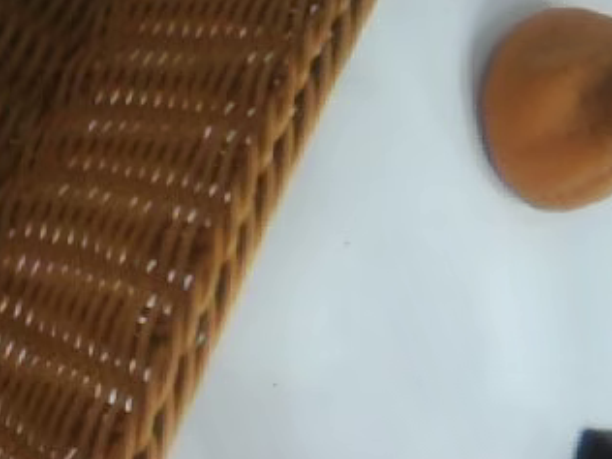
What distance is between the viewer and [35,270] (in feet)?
0.848

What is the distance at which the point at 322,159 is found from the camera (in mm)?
380

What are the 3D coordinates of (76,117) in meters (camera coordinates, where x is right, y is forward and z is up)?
(-0.064, 0.281, 0.031)

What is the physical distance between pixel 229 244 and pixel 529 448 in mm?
292

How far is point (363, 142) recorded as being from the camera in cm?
39.2

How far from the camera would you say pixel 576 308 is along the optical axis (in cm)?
49.0

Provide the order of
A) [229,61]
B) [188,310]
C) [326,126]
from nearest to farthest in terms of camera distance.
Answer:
[188,310]
[229,61]
[326,126]

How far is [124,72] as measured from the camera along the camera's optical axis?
0.280 meters

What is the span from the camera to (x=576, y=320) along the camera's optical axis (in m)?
0.490

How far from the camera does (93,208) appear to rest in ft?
0.847

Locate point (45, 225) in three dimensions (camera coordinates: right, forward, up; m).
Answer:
(-0.070, 0.265, 0.001)

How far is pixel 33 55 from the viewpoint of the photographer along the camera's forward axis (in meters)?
0.282

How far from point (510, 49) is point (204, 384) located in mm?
192

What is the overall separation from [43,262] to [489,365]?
0.820 feet

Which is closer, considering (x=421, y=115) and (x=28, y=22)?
(x=28, y=22)

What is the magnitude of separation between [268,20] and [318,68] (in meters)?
0.021

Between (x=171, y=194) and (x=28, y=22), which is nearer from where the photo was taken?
(x=171, y=194)

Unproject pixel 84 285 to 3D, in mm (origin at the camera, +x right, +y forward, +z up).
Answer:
(-55, 247, -14)

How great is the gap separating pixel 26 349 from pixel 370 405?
0.616ft

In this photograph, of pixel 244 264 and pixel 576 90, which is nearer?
pixel 244 264

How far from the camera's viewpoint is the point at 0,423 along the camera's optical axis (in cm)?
24.0

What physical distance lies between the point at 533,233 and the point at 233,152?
25.6cm

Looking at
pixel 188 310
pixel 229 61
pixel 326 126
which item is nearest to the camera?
pixel 188 310
